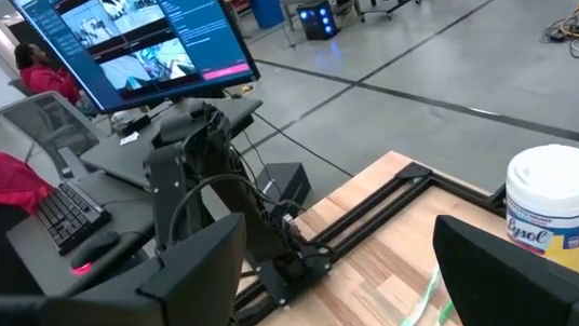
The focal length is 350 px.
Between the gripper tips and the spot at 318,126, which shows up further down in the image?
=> the gripper tips
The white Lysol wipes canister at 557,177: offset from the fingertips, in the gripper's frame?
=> 29.5cm right; 10.4cm down; 30.1cm forward
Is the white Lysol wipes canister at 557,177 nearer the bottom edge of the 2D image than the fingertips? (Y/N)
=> N
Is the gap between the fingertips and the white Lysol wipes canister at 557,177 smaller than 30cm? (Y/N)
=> N
